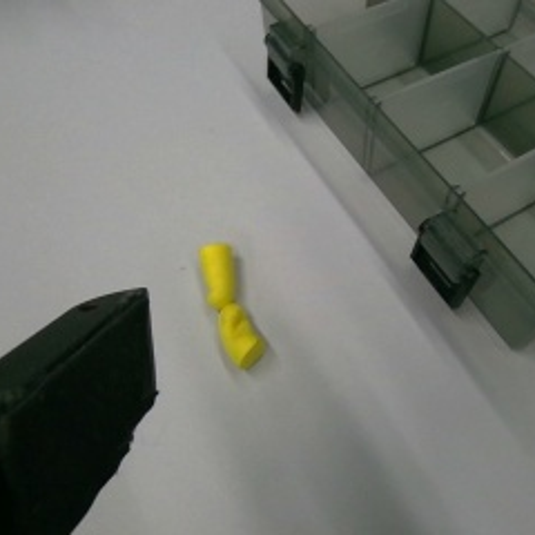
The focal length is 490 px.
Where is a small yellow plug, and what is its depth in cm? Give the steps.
Location: (244, 344)
Endpoints: (222, 311), (255, 362)
Size in pixels = √((255 − 222)² + (362 − 311)²) = 61 px
Actual size ≈ 2.1 cm
Depth = focal length × actual size / size in pixels = 490 × 2.1 / 61 = 16.9 cm
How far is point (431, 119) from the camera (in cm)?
20.4
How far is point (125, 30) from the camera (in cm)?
26.4
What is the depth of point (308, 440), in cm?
15.8
